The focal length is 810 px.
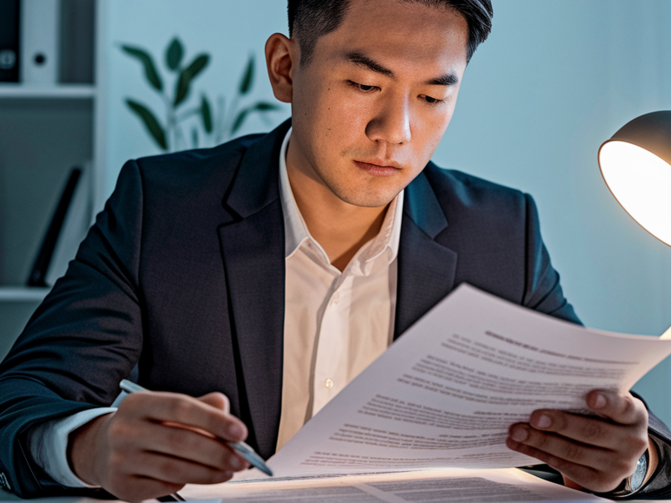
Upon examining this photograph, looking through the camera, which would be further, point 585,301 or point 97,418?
point 585,301

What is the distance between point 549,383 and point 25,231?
1925mm

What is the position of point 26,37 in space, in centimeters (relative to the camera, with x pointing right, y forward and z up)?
(-78, 199, 54)

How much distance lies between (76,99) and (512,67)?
4.42 ft

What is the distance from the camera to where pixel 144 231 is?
47.4 inches

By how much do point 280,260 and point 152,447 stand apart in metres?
0.53

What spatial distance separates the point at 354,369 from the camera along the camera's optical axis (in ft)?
4.10

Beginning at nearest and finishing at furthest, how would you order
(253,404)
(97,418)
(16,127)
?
(97,418), (253,404), (16,127)

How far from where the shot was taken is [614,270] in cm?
257

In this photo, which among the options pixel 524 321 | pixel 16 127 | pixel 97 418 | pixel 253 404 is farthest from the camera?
pixel 16 127

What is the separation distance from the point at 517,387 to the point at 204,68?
1.79 meters

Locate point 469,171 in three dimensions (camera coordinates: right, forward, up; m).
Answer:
(0.41, 2.59, 0.25)

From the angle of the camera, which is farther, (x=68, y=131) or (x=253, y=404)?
(x=68, y=131)

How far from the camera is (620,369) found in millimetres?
710

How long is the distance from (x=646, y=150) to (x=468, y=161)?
1737 mm

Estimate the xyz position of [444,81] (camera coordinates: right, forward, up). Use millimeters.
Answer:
(144, 1101, 227)

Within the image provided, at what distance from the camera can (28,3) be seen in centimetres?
198

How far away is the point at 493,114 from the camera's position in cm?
259

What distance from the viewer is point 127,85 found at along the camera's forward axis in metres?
2.43

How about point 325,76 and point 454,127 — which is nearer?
point 325,76

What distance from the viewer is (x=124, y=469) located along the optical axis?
27.6 inches

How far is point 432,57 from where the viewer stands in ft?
3.60

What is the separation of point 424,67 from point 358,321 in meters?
0.41
